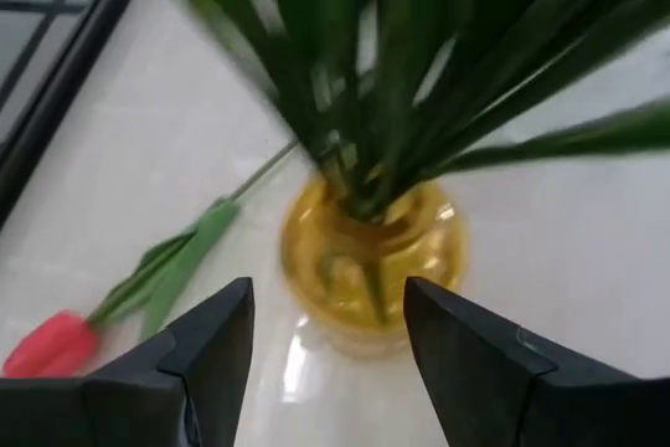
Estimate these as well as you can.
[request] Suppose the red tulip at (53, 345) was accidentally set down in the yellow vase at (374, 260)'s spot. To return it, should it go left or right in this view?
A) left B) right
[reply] A)
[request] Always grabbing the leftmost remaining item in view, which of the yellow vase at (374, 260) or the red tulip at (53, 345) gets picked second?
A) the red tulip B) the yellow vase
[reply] B)
